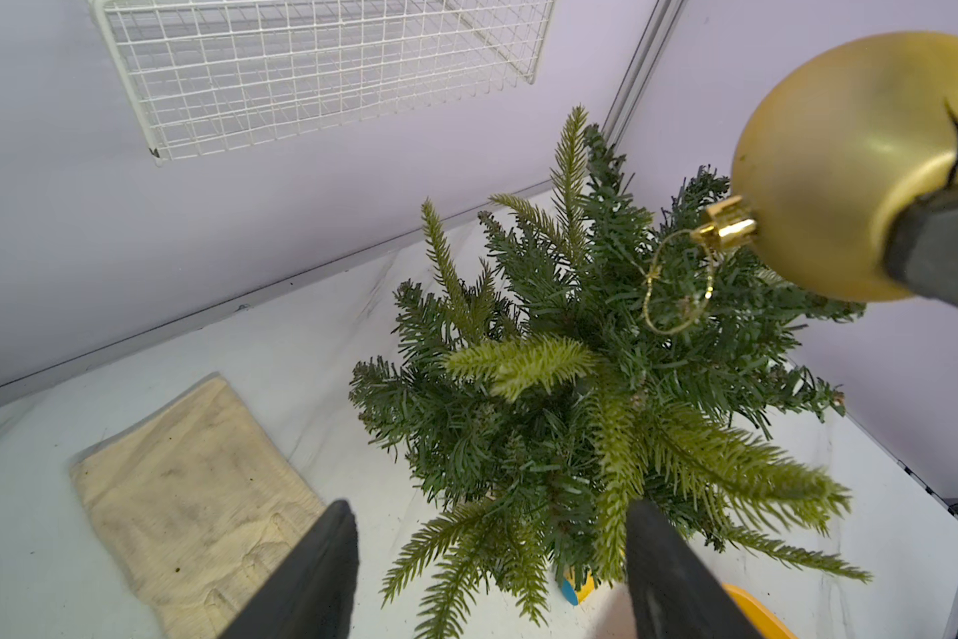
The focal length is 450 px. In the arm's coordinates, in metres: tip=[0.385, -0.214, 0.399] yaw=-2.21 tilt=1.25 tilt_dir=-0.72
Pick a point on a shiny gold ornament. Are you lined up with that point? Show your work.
Shiny gold ornament: at (906, 113)
Spot straight below the gripper: (427, 631)
Gap right in the image ≈ 0.067 m
Gap up in the image ≈ 0.054 m
Image right, in the arm's axes = (cos(yaw), sin(yaw)) = (cos(-2.21), sin(-2.21)) = (-0.597, -0.803)
Image up, in the arm's axes = (-sin(yaw), cos(yaw)) = (0.803, -0.597)
Move = gap right × image right + gap up × image up = 0.067 × (-0.597, -0.803) + 0.054 × (0.803, -0.597) = (0.003, -0.086) m
Goal = tip + move = (0.385, -0.214) + (0.003, -0.086) = (0.388, -0.300) m
Length of the move = √(0.003² + (-0.086)²) = 0.086 m
Lined up (within 0.02 m)? 0.086 ≥ 0.02, so no
